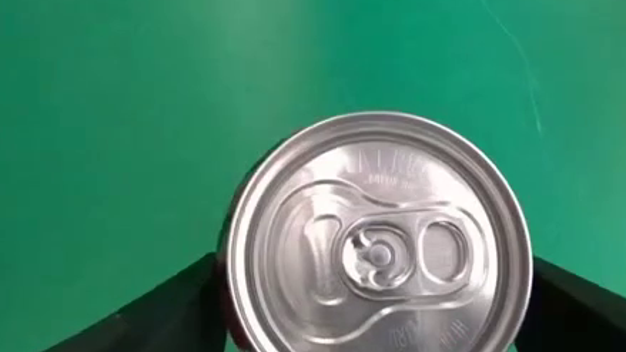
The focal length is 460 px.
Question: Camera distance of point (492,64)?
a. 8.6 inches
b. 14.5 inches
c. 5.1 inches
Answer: a

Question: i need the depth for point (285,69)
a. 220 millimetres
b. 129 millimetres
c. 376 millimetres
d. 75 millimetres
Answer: a

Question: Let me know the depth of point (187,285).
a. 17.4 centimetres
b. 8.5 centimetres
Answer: b

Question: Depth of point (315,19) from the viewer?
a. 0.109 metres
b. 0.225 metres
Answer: b

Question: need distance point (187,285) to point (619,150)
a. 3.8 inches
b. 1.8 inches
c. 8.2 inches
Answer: c

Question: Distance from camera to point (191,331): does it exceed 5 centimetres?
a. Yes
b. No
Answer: a

